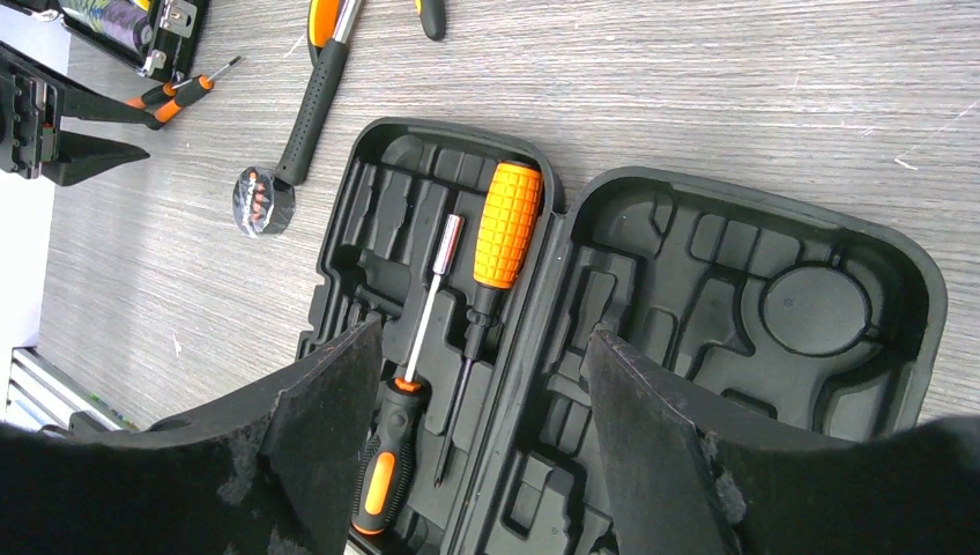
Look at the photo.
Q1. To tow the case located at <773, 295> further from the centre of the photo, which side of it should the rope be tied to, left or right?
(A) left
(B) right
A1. (B)

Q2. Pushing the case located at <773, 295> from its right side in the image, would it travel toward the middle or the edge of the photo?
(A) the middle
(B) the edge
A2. (A)

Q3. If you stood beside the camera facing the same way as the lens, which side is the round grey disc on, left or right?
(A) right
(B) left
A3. (A)

